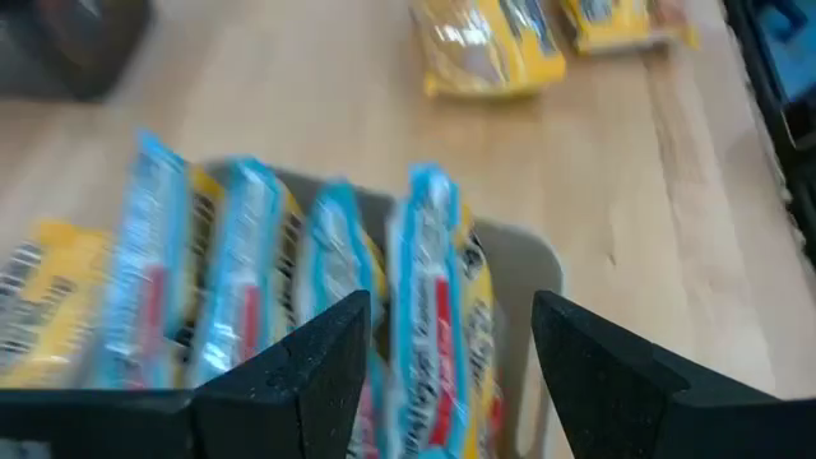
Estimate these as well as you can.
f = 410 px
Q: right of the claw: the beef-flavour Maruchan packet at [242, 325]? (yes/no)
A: no
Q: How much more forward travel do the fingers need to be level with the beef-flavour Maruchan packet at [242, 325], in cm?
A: 2.1 cm
